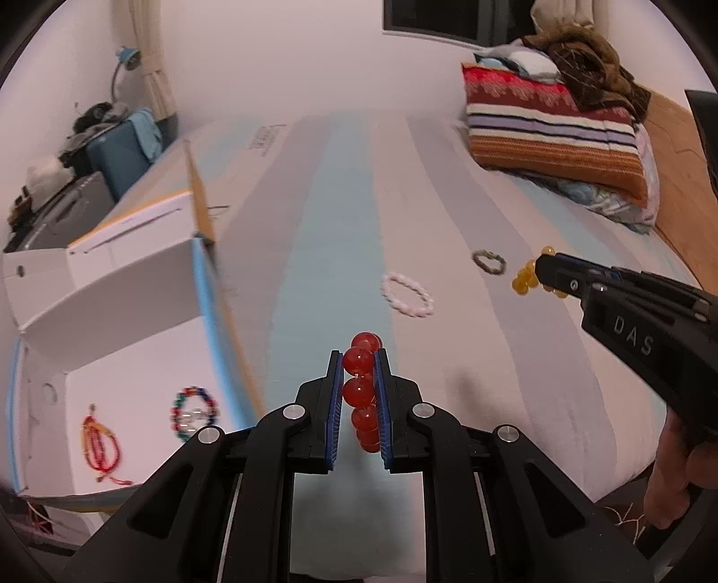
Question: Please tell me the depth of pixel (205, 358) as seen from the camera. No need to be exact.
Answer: 29 centimetres.

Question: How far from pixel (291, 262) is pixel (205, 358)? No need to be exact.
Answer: 20 centimetres.

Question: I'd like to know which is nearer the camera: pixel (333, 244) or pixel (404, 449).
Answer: Pixel (404, 449).

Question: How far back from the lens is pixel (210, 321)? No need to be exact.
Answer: 19 centimetres.

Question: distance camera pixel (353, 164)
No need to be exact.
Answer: 70 centimetres.

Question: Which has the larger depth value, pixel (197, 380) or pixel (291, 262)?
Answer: Pixel (291, 262).

